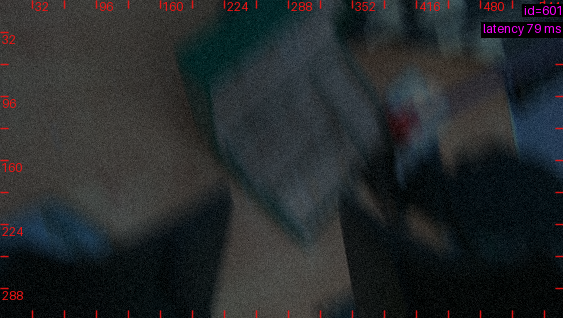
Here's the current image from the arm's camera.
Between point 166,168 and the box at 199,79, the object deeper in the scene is point 166,168.
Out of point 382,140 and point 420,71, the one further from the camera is point 420,71.
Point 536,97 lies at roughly 59.7 cm from the camera.
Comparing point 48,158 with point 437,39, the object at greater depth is point 437,39.
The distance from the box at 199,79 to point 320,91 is 24.0 cm.
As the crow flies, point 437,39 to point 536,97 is 32.4 cm.
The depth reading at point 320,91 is 38.5 cm.
